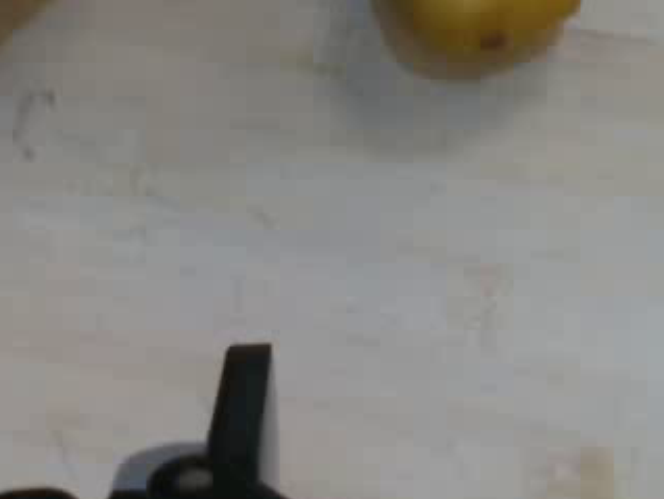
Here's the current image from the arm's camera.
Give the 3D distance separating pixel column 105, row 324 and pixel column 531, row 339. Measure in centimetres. 12.1 centimetres
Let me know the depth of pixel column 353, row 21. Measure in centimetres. 37.5 centimetres
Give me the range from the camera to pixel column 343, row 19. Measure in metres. 0.376 metres
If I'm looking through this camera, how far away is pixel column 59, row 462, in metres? 0.359 metres
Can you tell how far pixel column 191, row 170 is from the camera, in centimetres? 37.2 centimetres
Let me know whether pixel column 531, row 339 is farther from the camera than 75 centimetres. No
